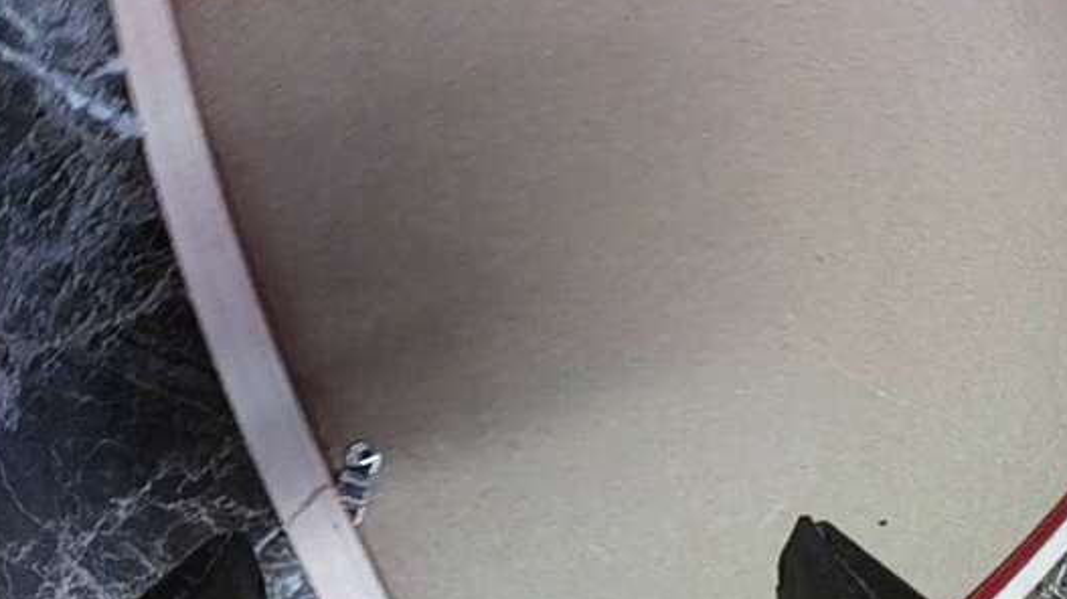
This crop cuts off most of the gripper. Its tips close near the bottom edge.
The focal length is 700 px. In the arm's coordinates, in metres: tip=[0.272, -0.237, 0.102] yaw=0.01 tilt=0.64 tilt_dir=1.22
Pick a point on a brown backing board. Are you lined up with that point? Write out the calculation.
Brown backing board: at (693, 205)
Where the gripper would land if lowered straight down: (437, 465)
Offset right in the picture ≈ 0.077 m
Offset up in the picture ≈ 0.072 m
Picture right, in the arm's axes = (cos(yaw), sin(yaw)) = (cos(0.01), sin(0.01)) = (1.000, 0.010)
Picture up, in the arm's axes = (-sin(yaw), cos(yaw)) = (-0.010, 1.000)
Move = offset right * picture right + offset up * picture up = 0.077 * (1.000, 0.010) + 0.072 * (-0.010, 1.000) = (0.076, 0.073) m
Target = tip + move = (0.272, -0.237) + (0.076, 0.073) = (0.348, -0.164) m
Length of the move = sqrt(0.076^2 + 0.073^2) = 0.105 m
Lined up (within 0.02 m)? 0.105 >= 0.02, so no
